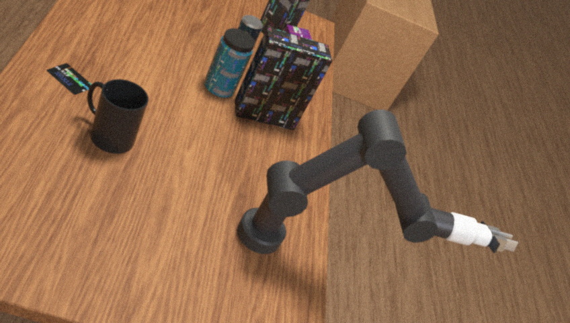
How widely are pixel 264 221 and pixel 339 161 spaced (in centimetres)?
19.2

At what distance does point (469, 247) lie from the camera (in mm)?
2387

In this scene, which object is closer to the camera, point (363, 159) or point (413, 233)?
point (363, 159)

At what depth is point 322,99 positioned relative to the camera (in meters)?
1.579

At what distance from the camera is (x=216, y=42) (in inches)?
61.72

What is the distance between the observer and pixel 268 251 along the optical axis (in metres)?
1.128

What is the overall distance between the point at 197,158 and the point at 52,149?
0.279 metres

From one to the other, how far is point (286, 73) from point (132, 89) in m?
0.338

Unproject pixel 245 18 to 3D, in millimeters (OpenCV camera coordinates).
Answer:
(-93, -339, 1439)

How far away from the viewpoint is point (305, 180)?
1.033 metres

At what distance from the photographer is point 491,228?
1243 mm

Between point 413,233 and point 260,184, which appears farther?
point 260,184

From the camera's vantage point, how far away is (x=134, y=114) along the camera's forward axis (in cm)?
110.4

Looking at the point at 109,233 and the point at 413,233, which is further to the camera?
the point at 413,233

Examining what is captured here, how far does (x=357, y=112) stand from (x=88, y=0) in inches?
59.74

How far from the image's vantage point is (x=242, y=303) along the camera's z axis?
104.1 centimetres

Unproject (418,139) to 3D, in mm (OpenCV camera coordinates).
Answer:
(613, -100, 2792)
